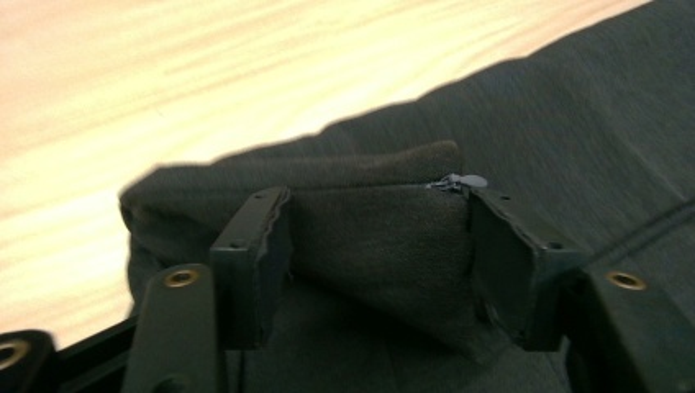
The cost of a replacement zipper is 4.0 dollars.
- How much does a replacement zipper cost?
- A replacement zipper costs 4.0 dollars.
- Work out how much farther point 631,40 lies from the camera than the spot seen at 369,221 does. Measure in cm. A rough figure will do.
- That's about 8 centimeters.
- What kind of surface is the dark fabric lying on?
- A light wood-grain surface
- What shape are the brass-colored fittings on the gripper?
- They are round, like small rings.
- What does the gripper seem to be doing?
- It seems to be handling a piece of dark cloth near its zipper.
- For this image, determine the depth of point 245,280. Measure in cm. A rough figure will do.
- Maybe 7 centimeters.
